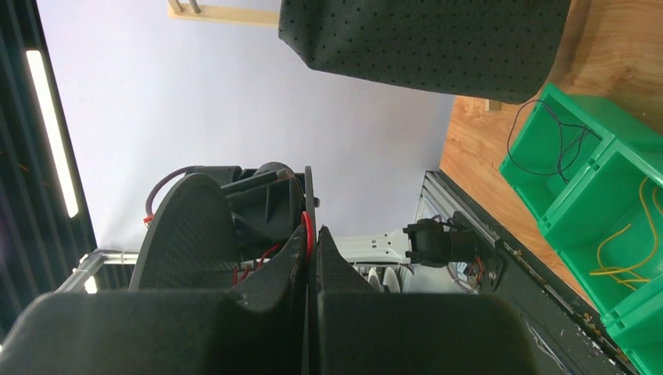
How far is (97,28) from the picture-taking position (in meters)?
0.73

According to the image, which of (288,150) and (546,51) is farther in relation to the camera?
(288,150)

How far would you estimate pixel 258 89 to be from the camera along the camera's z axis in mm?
815

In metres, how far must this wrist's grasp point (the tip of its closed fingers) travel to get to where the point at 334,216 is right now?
0.84

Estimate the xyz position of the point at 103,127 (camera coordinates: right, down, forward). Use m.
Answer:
(-0.549, -0.141, 0.813)

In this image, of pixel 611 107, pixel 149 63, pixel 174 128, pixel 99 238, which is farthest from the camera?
pixel 99 238

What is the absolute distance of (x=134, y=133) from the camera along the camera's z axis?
82.6 centimetres

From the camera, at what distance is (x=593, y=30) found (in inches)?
17.18

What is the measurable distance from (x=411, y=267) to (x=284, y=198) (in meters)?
0.83

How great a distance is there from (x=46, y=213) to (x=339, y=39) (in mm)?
2514

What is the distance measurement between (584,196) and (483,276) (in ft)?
1.08

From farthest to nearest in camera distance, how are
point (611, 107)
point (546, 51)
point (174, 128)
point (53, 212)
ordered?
point (53, 212), point (174, 128), point (546, 51), point (611, 107)

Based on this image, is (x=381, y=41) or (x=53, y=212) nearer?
(x=381, y=41)

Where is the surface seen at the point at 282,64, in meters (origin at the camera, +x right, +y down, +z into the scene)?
(-0.109, -0.288, 0.798)

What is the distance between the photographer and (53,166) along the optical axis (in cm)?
210.5

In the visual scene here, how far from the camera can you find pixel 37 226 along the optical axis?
6.767 feet

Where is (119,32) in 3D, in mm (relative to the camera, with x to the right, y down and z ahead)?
(-462, -338, 734)

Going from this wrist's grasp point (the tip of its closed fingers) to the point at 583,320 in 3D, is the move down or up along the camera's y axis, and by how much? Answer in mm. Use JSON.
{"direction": "down", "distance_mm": 160}

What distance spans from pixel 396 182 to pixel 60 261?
2422mm

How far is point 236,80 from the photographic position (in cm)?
80.1

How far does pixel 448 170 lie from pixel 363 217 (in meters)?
0.29

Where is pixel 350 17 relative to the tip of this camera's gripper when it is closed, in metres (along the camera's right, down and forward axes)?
(0.033, -0.226, 0.261)

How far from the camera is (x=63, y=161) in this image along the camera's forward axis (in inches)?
82.75

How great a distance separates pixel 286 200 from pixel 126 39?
701 mm

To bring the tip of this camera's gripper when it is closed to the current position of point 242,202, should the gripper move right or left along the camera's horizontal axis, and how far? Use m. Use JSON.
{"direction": "left", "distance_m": 0.070}

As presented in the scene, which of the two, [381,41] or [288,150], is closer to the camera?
[381,41]

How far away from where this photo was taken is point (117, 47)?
745mm
